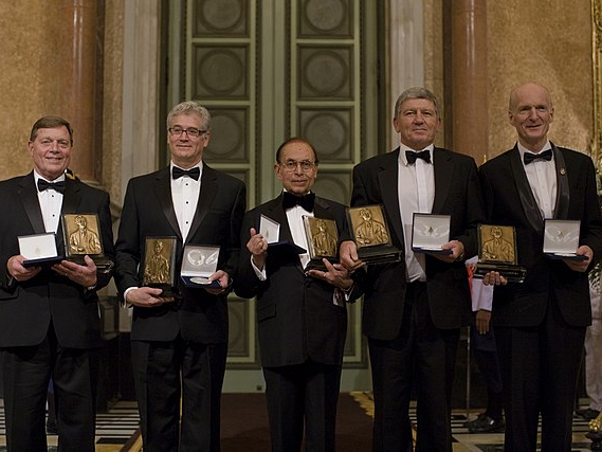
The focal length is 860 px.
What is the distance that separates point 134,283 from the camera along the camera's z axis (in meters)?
3.93

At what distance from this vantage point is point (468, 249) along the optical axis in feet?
12.8

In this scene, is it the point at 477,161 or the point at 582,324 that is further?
the point at 477,161

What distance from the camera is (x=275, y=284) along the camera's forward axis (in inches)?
156

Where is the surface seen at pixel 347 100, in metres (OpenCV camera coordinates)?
(0.46, -1.25, 8.48)

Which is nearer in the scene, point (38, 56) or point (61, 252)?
point (61, 252)

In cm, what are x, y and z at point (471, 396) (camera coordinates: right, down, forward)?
(146, 146, 736)

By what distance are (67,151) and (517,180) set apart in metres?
2.11

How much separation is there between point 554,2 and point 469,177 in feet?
15.6

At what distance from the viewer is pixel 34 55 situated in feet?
25.9

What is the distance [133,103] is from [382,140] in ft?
7.91

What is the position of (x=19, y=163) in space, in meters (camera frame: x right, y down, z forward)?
(-2.57, -0.57, 7.82)

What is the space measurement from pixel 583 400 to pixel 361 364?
6.76 feet

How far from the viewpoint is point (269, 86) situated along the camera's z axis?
842cm

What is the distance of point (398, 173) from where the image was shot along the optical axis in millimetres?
4090

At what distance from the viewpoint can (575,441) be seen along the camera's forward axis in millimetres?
5747

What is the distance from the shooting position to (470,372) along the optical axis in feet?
23.9

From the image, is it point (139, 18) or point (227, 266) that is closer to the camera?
point (227, 266)

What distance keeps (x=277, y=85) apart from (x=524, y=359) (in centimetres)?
503

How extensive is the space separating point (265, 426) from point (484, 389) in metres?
2.05

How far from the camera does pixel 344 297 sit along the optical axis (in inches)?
158
